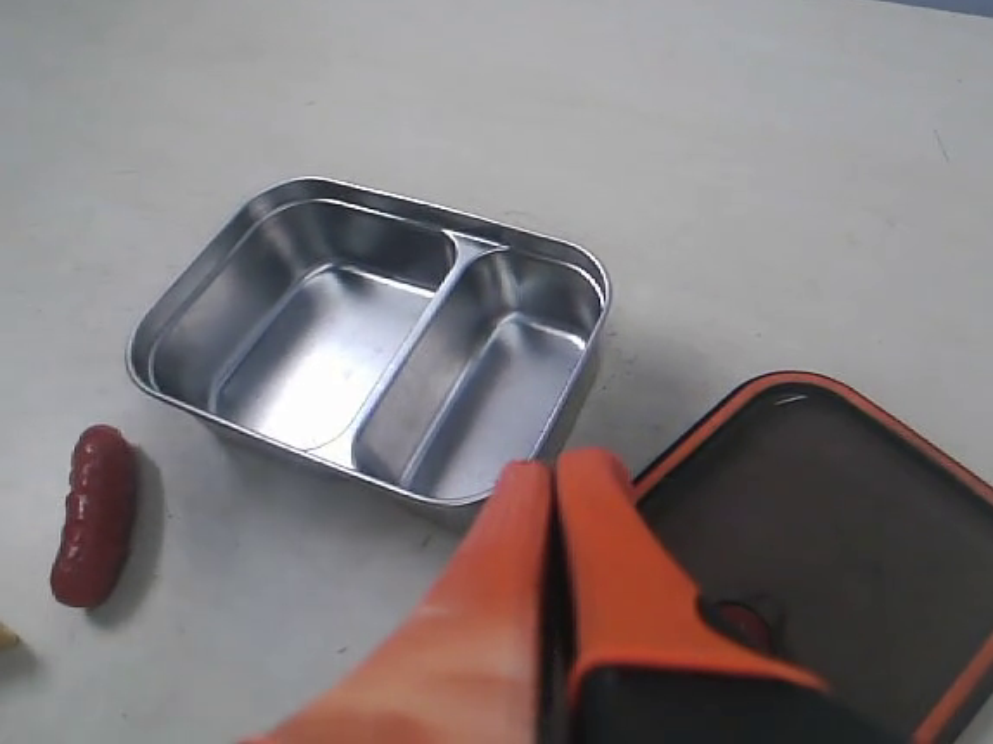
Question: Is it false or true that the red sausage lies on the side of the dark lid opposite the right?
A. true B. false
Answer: A

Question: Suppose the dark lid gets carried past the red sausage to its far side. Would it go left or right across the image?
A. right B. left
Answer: B

